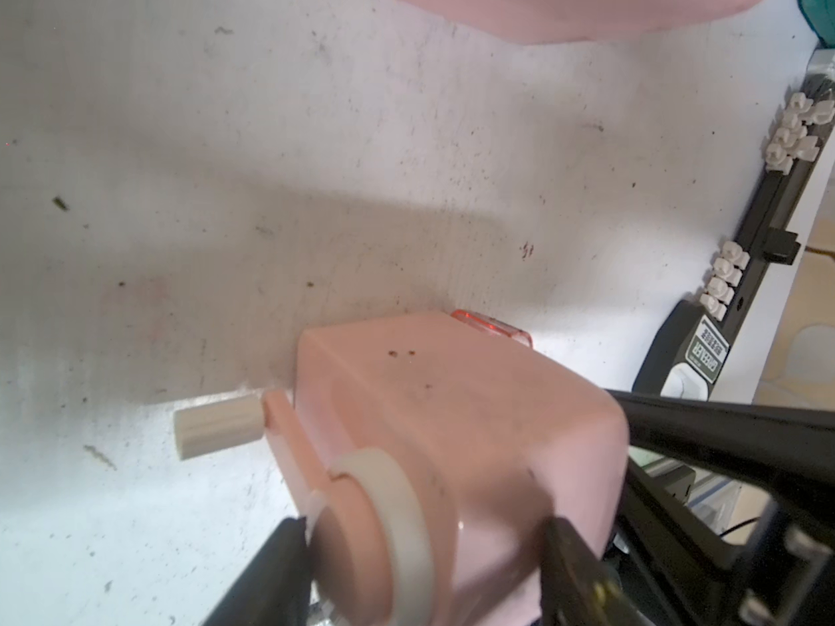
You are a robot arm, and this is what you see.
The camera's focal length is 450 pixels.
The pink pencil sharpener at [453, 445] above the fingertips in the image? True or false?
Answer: true
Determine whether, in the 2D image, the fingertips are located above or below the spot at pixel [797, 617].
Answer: above
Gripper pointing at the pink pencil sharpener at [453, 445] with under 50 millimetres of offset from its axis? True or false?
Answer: true
